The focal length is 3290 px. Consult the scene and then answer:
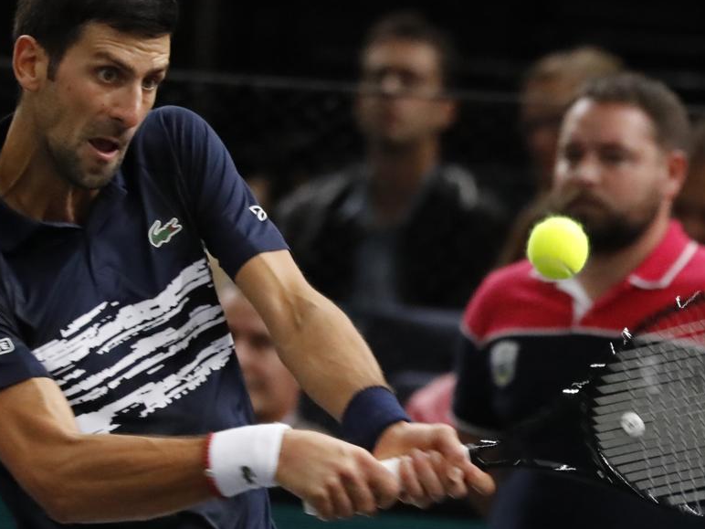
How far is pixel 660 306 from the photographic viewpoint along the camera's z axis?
7.62 meters

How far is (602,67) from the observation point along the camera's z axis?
34.3ft

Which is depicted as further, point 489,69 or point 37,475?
point 489,69

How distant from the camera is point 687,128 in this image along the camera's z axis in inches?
324

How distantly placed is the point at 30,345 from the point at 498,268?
3663 mm

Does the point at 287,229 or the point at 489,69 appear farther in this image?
the point at 489,69

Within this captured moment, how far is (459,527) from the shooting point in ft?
29.8

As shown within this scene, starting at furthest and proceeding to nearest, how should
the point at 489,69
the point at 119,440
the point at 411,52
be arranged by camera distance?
the point at 489,69 > the point at 411,52 > the point at 119,440

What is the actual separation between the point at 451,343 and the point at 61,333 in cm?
399

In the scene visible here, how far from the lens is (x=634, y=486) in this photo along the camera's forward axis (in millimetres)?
6080

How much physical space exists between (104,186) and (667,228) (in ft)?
8.00

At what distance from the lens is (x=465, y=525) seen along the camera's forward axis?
9.10 metres

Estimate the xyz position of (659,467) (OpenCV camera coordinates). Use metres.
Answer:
(0.61, 0.40, 6.48)

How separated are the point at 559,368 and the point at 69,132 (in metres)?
2.36

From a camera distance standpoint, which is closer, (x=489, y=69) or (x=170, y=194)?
(x=170, y=194)

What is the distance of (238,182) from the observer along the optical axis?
6050mm

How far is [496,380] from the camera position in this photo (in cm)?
788

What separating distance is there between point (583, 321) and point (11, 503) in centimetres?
217

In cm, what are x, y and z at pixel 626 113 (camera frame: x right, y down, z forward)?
(67, -37, 803)

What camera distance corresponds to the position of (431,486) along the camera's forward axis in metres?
5.19

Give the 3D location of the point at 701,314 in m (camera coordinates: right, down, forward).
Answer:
(0.75, 0.11, 7.06)

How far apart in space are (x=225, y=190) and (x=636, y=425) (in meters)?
1.07

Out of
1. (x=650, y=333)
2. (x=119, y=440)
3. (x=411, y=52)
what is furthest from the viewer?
(x=411, y=52)
